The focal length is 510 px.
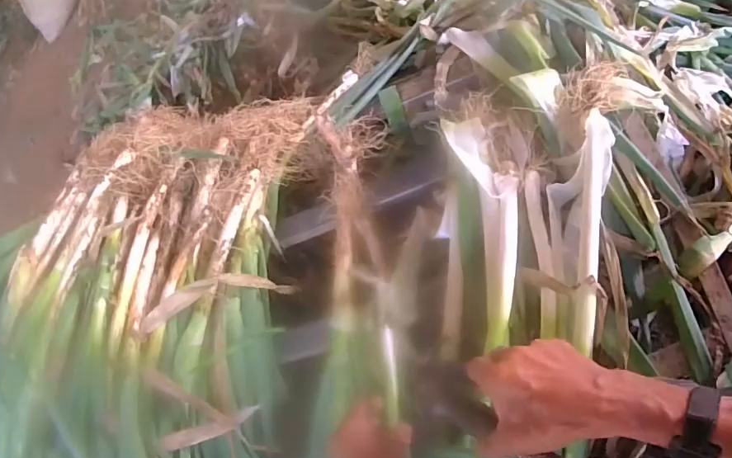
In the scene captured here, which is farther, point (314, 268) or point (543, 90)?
point (314, 268)

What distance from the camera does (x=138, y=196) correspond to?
2.285 feet

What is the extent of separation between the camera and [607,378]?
12.33 inches

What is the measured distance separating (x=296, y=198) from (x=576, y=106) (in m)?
0.598

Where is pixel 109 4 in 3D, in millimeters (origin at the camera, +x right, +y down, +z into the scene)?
(-1194, -969, 1937)

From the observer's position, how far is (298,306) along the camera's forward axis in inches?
41.91

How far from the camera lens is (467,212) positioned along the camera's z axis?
598mm

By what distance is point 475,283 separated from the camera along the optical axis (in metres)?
0.565

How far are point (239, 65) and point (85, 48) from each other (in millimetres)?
1002

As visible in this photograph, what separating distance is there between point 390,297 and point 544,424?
307 mm

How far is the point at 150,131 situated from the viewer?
2.190ft

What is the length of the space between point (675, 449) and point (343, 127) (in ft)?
1.888

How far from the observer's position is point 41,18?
83.21 inches

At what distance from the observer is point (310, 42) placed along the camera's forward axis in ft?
3.904

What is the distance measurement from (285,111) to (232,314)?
304 millimetres

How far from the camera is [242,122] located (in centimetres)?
71.0

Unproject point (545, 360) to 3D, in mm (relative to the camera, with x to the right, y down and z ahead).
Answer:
(129, 99, 349)

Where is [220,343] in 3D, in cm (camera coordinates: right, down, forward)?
(-19.0, 15.1, 63.3)

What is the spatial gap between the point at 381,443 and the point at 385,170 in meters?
0.589
